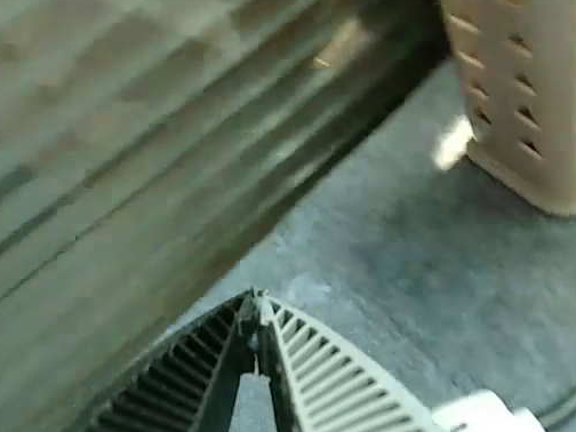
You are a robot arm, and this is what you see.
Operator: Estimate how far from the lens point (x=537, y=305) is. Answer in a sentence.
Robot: Seen from the camera, point (x=537, y=305) lies at a depth of 19.4 cm.
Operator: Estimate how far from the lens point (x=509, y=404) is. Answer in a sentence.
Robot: Seen from the camera, point (x=509, y=404) lies at a depth of 18.0 cm.
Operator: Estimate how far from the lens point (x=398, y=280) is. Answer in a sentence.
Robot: Seen from the camera, point (x=398, y=280) lies at a depth of 21.9 cm.
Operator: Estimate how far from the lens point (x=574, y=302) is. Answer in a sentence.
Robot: Seen from the camera, point (x=574, y=302) lies at a depth of 19.0 cm.
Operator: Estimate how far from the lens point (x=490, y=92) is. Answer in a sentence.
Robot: Seen from the camera, point (x=490, y=92) lies at a depth of 19.5 cm.
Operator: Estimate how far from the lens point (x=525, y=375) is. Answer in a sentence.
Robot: Seen from the camera, point (x=525, y=375) lies at a depth of 18.3 cm.
